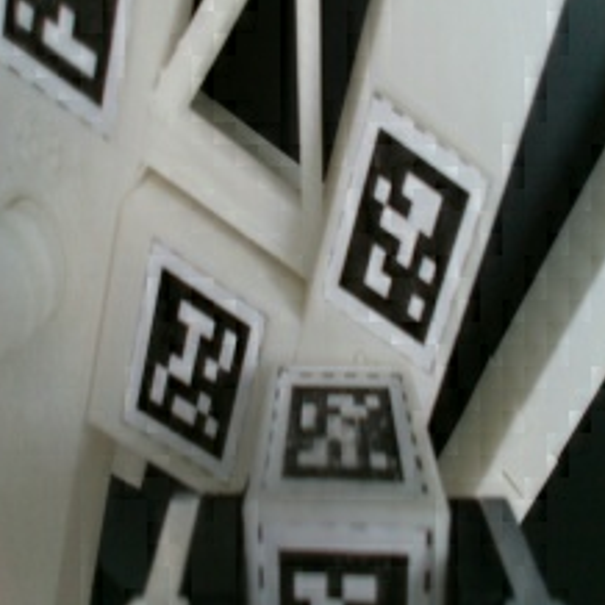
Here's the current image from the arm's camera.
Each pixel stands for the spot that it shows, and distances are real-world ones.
The point at (126, 437) lies at a distance from the point at (201, 420) of about 1.6 cm.
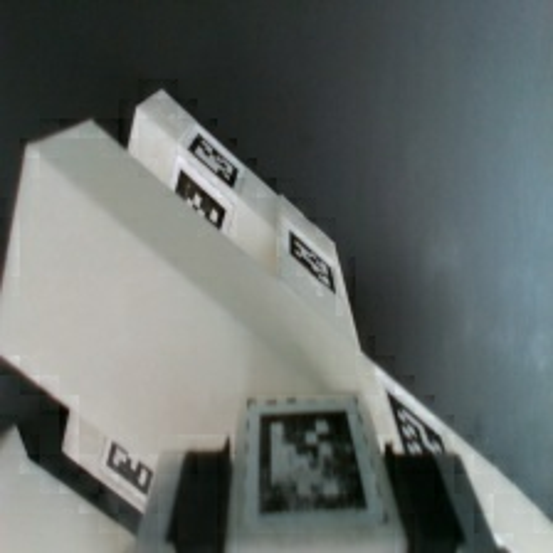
The point at (16, 388) lies at a distance from the point at (280, 87) of about 16.5 cm.
